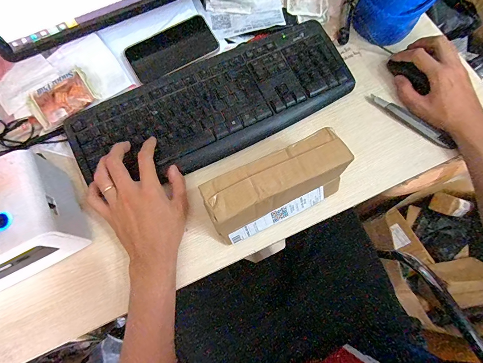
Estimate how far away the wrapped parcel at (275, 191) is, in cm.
38.8
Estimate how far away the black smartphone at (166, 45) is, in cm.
48.3
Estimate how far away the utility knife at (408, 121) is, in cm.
47.0
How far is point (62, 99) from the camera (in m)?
0.439
